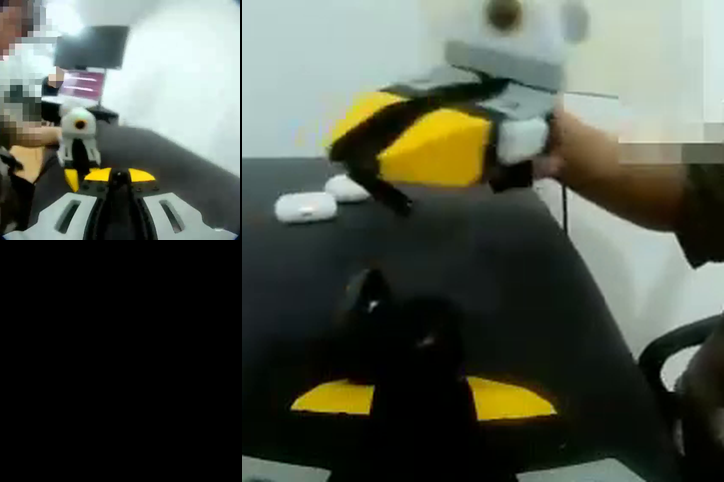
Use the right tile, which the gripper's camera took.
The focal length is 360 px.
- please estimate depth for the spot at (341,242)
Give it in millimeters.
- Somewhere near 270 mm.
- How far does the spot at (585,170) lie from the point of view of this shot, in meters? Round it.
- Close to 0.31 m.
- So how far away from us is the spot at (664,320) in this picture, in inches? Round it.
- Somewhere near 34 in.
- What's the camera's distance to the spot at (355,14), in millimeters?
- Somewhere near 588 mm.
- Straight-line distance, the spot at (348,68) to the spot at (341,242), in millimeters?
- Roughly 524 mm.
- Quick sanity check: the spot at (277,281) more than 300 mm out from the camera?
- no
